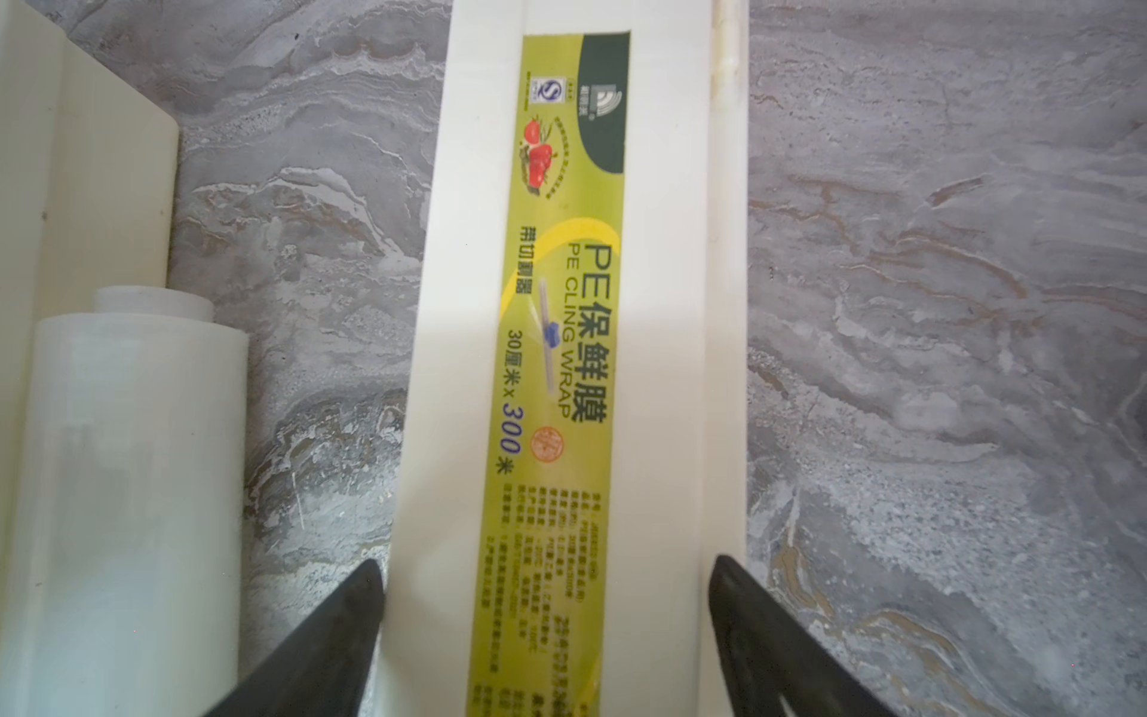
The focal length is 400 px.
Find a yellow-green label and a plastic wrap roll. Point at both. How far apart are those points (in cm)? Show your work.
Yellow-green label: at (539, 601), depth ≈ 8.9 cm
Plastic wrap roll: at (121, 606), depth ≈ 14.1 cm
Offset in the image plane ≈ 15.2 cm
Depth offset = 14.1 - 8.9 = 5.2 cm
Straight-line distance = √(offset in the image plane² + depth offset²) = √(15.2² + 5.2²) = 16.1 cm
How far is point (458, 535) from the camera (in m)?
0.092
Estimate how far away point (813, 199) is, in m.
0.189
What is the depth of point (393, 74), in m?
0.232
